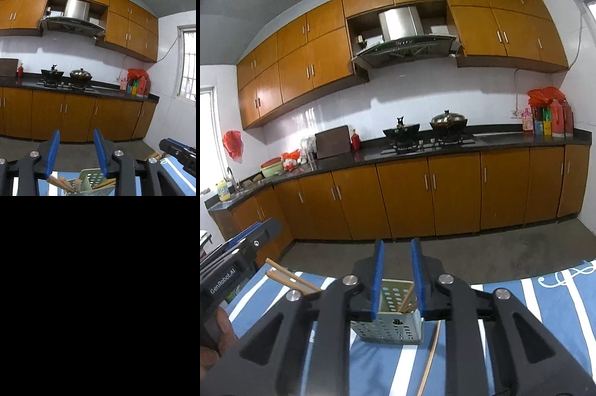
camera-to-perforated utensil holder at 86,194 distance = 0.19 m.
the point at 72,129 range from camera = 1.42 m.
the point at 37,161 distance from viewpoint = 0.06 m.
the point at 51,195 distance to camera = 0.24 m.
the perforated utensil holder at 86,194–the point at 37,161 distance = 0.21 m.
